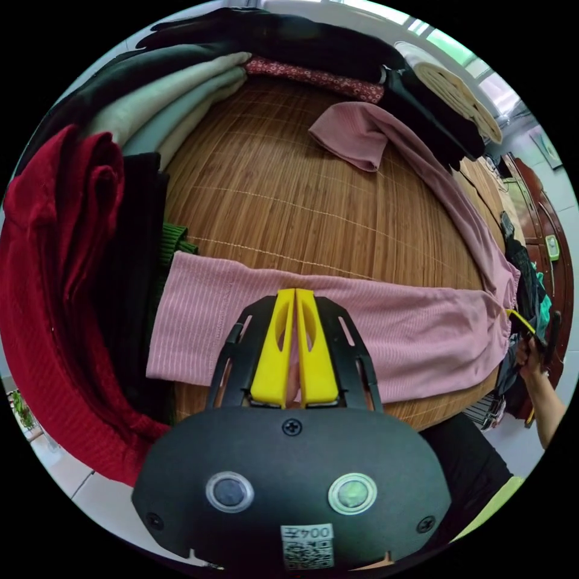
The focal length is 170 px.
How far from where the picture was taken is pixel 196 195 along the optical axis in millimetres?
197

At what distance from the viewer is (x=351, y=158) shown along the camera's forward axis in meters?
0.239

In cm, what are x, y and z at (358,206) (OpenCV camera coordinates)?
(10.5, -14.2, 24.2)

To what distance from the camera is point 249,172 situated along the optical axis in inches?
8.38

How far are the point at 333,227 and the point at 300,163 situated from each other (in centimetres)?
12.6

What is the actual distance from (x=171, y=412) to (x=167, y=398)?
0.093 ft

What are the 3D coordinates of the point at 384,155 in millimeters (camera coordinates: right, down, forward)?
(199, -304, 265)

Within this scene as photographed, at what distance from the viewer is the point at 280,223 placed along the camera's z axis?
21.8 centimetres

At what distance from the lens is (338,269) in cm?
22.8

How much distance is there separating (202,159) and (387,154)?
0.378 meters

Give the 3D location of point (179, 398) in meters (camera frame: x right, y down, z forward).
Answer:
(-0.158, 0.144, 0.176)

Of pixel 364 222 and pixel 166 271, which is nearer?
pixel 166 271

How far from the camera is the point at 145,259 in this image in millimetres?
129

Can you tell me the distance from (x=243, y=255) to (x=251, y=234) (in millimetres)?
30

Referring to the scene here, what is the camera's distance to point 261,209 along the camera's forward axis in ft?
0.702

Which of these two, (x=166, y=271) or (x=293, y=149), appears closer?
(x=166, y=271)

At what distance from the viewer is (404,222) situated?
260 mm

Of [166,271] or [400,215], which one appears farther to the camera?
[400,215]

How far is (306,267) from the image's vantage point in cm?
22.1

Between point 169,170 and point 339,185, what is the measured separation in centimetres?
28.2

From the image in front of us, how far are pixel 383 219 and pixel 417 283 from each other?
127 millimetres
